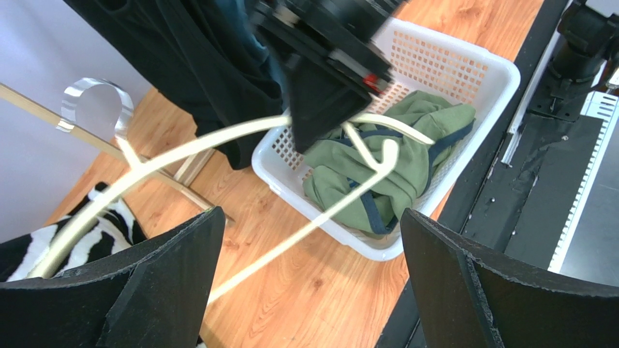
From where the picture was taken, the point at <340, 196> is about 43.1 cm away.
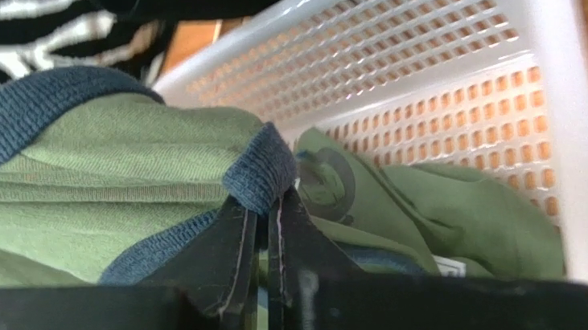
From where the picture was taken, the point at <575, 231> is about 18.7 cm away.
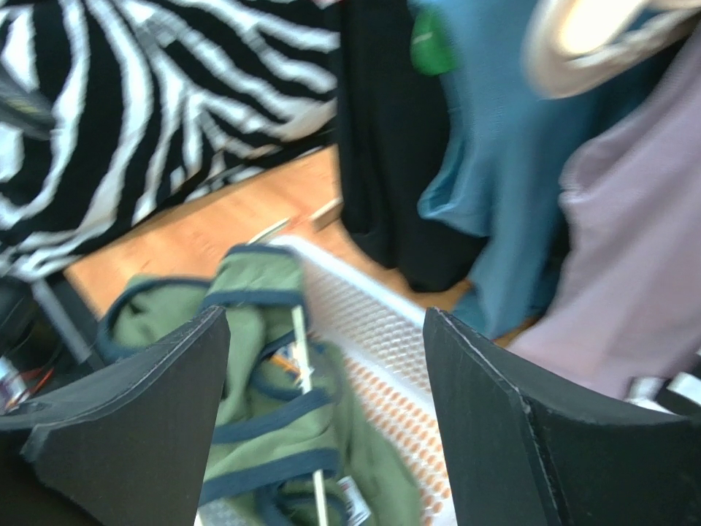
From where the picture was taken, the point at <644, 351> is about 46.3 cm away.
